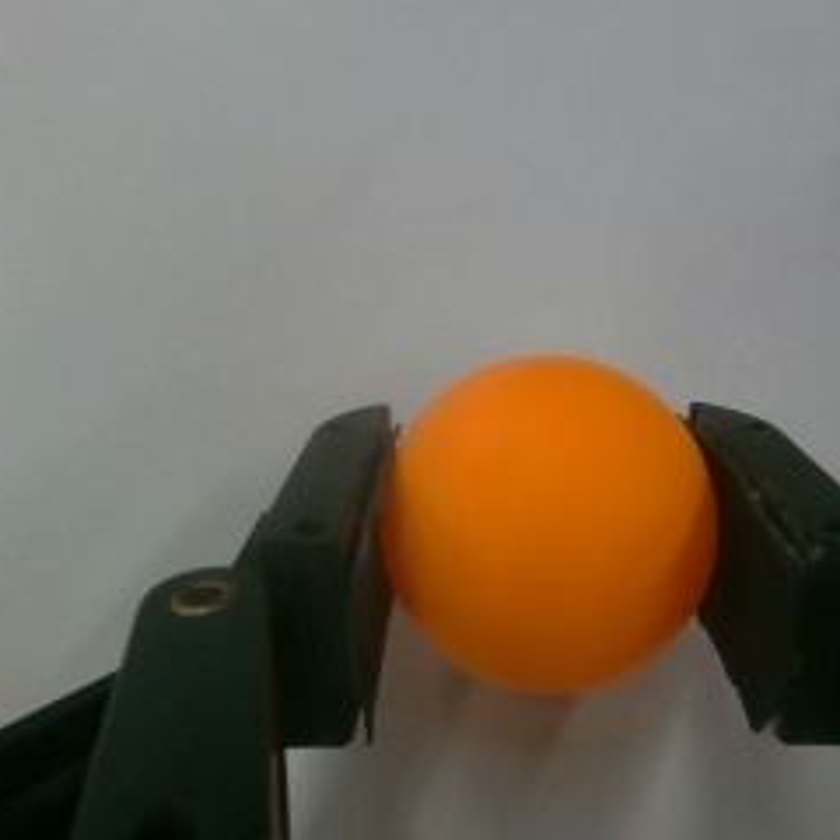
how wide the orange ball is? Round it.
0.03 metres
